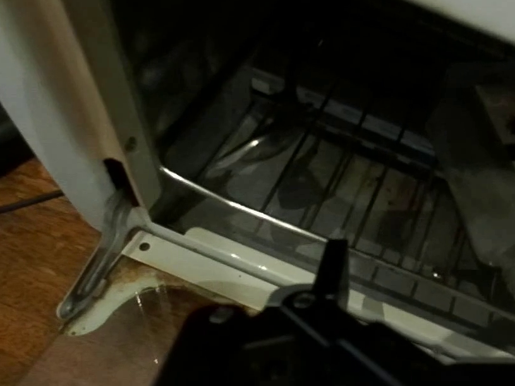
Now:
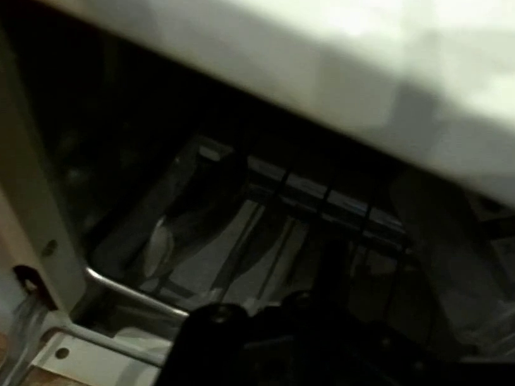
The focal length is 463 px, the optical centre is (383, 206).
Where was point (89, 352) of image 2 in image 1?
[166, 247]
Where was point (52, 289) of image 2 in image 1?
[134, 183]
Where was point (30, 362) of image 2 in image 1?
[120, 252]
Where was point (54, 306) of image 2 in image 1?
[136, 202]
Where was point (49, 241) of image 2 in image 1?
[130, 137]
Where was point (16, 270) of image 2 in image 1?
[106, 162]
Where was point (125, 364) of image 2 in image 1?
[194, 258]
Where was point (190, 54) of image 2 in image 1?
out of view
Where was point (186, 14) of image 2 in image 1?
out of view
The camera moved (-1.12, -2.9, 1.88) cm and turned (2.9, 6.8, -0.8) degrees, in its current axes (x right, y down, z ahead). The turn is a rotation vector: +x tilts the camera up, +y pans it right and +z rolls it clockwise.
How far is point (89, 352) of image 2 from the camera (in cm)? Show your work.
Match in image 1: (166, 247)
Lens distortion: small
Without the rotation = (166, 247) rotated by (-2.9, -6.8, 0.8) degrees = (92, 271)
Shift in y = 271 - 352 = -81 px
Pixels from centre = 271 - 206 = 65 px
Depth = (focal length · move down - pixels from centre · move ahead) / shift = (463 · (-2.9) - 65 · 1.88) / (-81) = (-1342.7 - 122.2) / (-81) = -1464.9 / (-81) = 18.1 cm
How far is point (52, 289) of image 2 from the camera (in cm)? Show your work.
Match in image 1: (134, 183)
Lens distortion: small
Without the rotation = (134, 183) rotated by (-2.9, -6.8, 0.8) degrees = (59, 201)
Shift in y = 201 - 289 = -88 px
Pixels from centre = 201 - 206 = -5 px
Depth = (focal length · move down - pixels from centre · move ahead) / shift = (463 · (-2.9) - (-5) · 1.88) / (-88) = (-1342.7 - (-9.4)) / (-88) = -1333.3 / (-88) = 15.2 cm
